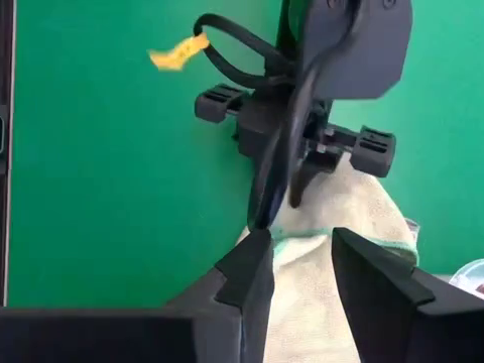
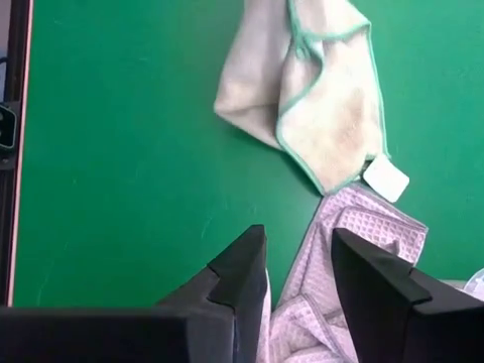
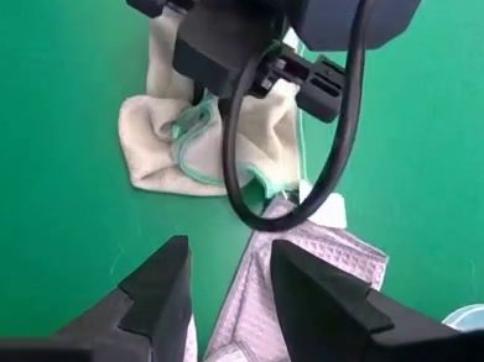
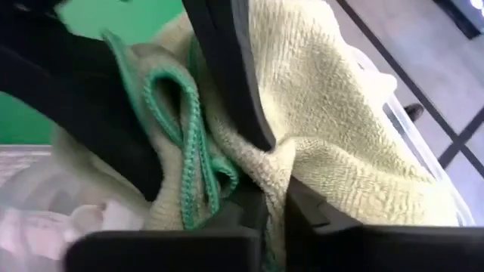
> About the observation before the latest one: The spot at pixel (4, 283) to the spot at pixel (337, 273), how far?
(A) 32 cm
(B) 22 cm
(A) 32 cm
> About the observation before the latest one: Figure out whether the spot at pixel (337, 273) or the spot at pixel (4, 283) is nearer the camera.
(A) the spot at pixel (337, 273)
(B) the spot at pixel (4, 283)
(A) the spot at pixel (337, 273)
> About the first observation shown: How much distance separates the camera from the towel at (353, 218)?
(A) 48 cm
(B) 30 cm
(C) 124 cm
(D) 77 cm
(B) 30 cm
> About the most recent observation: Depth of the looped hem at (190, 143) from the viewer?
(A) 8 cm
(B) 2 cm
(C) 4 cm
(A) 8 cm
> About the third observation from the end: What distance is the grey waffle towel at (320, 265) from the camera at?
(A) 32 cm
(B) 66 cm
(A) 32 cm
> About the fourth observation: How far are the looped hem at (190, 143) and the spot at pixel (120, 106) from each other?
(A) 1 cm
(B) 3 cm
(B) 3 cm
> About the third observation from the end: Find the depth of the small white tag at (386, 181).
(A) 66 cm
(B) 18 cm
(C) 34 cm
(C) 34 cm
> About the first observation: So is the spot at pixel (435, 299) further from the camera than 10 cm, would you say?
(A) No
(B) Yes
(A) No
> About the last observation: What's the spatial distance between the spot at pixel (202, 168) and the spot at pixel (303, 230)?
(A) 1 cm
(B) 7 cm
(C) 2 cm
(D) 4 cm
(D) 4 cm
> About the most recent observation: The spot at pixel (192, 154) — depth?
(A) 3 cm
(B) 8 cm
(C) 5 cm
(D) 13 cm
(B) 8 cm
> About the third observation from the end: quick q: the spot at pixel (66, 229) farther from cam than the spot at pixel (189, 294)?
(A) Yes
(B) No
(A) Yes
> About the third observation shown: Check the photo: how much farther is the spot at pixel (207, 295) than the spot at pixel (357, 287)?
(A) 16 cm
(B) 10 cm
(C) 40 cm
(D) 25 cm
(D) 25 cm
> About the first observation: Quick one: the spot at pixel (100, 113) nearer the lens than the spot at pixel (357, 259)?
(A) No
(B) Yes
(A) No
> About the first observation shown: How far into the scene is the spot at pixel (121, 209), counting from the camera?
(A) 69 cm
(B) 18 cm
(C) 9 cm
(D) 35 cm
(D) 35 cm
